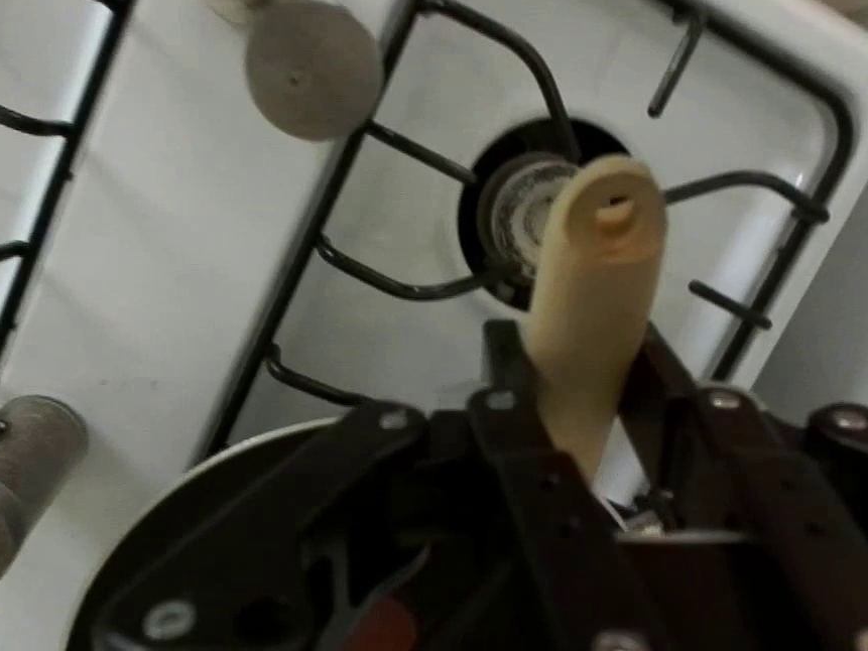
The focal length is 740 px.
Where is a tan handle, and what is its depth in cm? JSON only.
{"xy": [606, 224], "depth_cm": 12.9}
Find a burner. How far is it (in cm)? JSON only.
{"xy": [525, 170], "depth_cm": 36.5}
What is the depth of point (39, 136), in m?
0.30
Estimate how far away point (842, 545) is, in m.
0.09
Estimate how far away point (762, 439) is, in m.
0.12
